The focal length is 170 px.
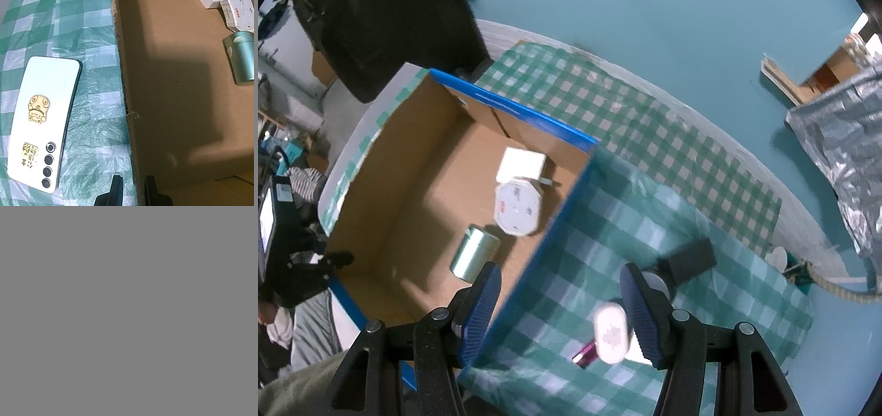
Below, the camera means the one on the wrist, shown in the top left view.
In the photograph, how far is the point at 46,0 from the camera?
215 mm

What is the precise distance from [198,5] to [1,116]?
312 mm

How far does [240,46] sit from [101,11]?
6.94 inches

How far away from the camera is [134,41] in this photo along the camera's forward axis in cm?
19.9

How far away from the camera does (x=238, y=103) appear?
0.189 m

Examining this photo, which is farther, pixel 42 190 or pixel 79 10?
pixel 79 10

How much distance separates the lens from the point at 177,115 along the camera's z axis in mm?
187

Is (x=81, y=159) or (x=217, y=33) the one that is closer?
(x=81, y=159)

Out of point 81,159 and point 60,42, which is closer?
point 81,159

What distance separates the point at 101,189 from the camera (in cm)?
17.7

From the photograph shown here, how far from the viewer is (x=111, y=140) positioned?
0.185 m

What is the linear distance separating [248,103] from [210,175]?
0.109 m

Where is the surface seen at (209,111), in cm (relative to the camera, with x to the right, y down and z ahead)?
(9.7, 0.8, 18.8)

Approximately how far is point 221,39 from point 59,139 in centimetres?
24.1

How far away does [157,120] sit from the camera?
0.610 feet

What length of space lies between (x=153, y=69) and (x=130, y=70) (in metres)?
0.026

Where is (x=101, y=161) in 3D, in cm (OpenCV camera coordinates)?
(-2.9, 6.4, 18.2)

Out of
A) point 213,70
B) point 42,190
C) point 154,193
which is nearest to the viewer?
point 154,193

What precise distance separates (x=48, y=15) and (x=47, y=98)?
0.127 meters

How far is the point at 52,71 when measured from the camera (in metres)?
0.192

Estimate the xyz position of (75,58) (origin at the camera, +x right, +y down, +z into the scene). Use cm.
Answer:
(-6.1, -5.5, 19.8)

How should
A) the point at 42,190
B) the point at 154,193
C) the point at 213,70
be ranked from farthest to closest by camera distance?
the point at 213,70 > the point at 42,190 > the point at 154,193

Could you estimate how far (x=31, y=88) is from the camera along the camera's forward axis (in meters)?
0.189
